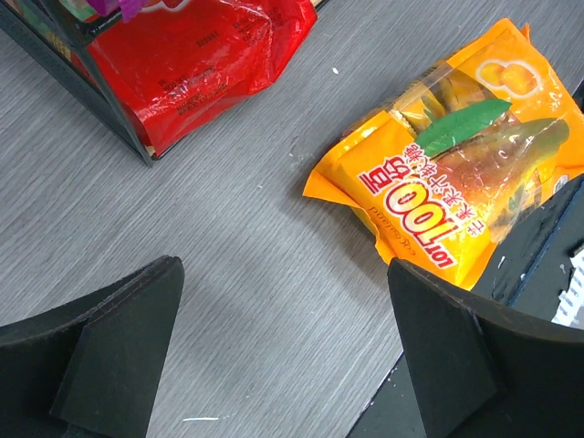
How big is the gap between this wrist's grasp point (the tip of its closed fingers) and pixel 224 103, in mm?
123

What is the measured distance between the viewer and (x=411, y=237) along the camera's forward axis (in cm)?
23.3

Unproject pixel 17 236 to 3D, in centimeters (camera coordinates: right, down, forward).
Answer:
(-17.4, 1.0, 22.4)

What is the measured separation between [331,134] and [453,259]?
131 mm

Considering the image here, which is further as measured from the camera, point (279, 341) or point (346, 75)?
point (346, 75)

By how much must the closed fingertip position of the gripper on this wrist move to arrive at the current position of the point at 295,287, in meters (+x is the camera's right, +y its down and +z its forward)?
(0.005, 0.032, 0.121)

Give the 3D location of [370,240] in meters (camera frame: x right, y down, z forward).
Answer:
(0.062, 0.016, 0.289)

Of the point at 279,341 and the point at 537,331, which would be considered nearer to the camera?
the point at 537,331

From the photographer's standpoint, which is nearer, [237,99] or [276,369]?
[237,99]

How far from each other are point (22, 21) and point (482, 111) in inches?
10.26

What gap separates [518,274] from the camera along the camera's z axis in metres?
0.325

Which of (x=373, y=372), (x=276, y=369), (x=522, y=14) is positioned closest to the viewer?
(x=276, y=369)

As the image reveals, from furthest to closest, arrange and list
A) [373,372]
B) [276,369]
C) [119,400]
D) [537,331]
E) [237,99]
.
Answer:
[373,372]
[276,369]
[237,99]
[119,400]
[537,331]

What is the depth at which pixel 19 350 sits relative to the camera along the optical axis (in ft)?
0.194

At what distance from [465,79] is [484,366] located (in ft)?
0.718

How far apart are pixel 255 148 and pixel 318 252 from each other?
0.303 ft

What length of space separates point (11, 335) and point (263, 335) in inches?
8.11

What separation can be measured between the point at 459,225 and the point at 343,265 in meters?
0.091

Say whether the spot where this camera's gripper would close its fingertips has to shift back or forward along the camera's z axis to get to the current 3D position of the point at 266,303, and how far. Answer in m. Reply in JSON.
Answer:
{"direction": "forward", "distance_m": 0.114}

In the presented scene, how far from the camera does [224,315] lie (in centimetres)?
25.5

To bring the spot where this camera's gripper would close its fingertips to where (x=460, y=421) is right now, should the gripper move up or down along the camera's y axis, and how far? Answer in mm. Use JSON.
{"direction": "down", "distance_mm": 32}

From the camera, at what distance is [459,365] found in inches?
3.49

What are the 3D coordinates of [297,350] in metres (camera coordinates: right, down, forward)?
(0.003, 0.097, 0.267)

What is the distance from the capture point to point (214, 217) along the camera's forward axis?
257mm

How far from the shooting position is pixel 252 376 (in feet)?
0.845

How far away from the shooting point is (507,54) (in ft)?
0.779

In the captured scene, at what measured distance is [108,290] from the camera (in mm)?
102
